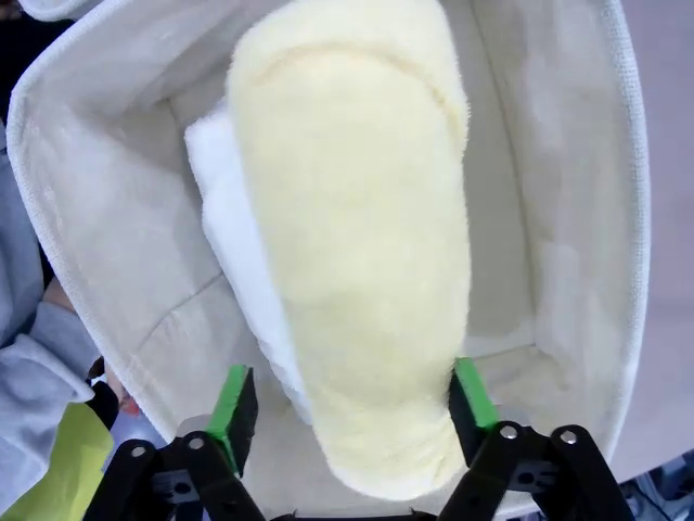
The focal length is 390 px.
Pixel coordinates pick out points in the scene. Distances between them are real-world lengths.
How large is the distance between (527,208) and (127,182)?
0.788 ft

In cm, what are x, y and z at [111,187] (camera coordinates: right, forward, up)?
(-11.6, 16.7, 3.9)

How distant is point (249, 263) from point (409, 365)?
10.7cm

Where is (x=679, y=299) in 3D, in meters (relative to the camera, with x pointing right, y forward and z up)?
(0.301, 0.262, -0.029)

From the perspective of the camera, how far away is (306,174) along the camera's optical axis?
102 millimetres

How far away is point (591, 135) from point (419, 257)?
0.089 meters

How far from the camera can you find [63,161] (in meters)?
0.138

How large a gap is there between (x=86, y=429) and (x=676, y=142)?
5.561ft

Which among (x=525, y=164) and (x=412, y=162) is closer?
(x=412, y=162)

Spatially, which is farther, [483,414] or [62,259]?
[62,259]

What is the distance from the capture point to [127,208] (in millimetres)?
177

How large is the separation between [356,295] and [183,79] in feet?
0.584

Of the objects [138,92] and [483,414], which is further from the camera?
[138,92]

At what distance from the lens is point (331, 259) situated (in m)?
0.108

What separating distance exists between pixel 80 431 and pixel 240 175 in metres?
1.472

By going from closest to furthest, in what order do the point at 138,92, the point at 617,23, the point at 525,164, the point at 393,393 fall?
1. the point at 617,23
2. the point at 393,393
3. the point at 138,92
4. the point at 525,164

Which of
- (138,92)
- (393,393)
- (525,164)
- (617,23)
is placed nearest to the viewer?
(617,23)

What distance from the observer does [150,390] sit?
17.2cm

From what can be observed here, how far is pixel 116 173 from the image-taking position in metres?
0.171

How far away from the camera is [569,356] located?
221 millimetres

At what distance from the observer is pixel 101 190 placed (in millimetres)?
161

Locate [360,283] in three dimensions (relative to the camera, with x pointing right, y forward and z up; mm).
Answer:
(4, 110, -5)

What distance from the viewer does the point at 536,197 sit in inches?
8.55
